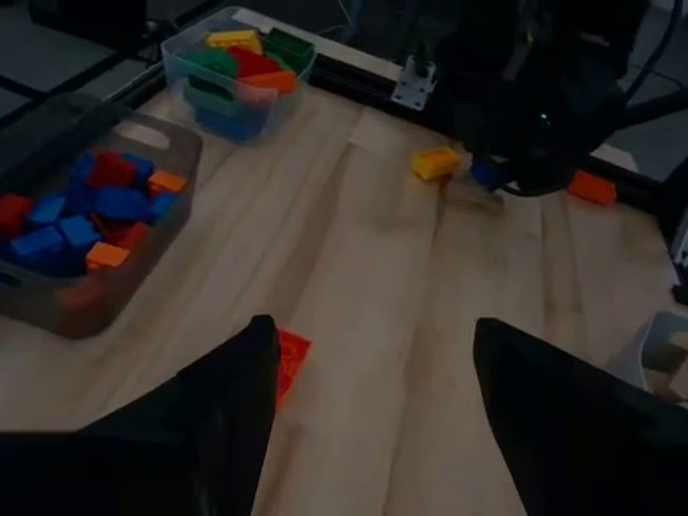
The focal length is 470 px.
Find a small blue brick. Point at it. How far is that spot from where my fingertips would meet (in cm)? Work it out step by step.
Where the fingertips would meet: at (384, 343), depth ≈ 11.0 cm
Small blue brick: at (123, 205), depth ≈ 40.2 cm
Forward = object depth − fingertip depth = 40.2 − 11.0 = 29.2 cm
Right of the fingertips ≈ -19.9 cm
Down from the fingertips ≈ -6.9 cm
Straight-line distance = √(forward² + right² + down²) = √(29.2² + (-19.9)² + (-6.9)²) = 36.0 cm
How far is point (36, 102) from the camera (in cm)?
179.7
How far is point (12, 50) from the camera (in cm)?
198.1
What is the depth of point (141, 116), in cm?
42.6
